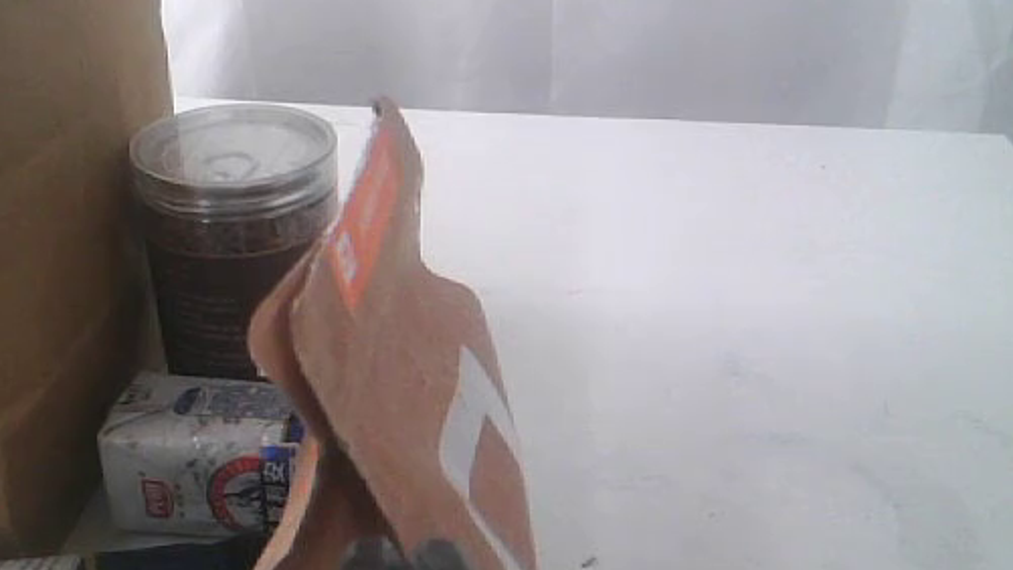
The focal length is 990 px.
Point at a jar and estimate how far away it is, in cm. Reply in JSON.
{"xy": [233, 182], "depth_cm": 34.5}
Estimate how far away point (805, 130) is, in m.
0.728
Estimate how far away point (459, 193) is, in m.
0.643
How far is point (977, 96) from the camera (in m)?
0.739
